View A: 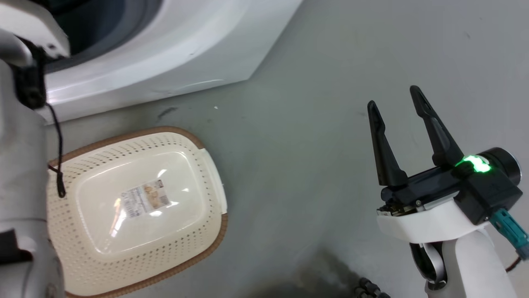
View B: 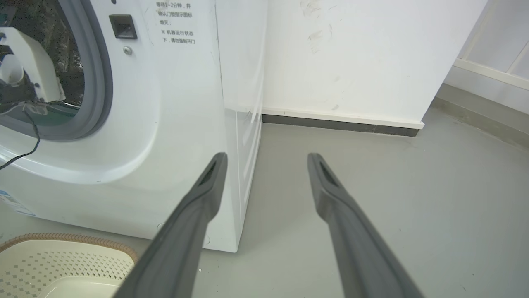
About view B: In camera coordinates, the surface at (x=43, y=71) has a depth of 24.0 cm.
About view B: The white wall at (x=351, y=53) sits 71.2 cm from the camera.
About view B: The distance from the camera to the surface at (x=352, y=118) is 85.2 cm.
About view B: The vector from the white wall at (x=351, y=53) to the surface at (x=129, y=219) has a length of 81.7 cm.
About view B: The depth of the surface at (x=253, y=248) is 50.2 cm.
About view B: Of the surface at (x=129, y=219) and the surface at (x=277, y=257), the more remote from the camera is the surface at (x=277, y=257).
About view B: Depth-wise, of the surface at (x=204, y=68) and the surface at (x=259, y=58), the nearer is the surface at (x=204, y=68).
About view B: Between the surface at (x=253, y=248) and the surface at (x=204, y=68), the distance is 45.5 cm.
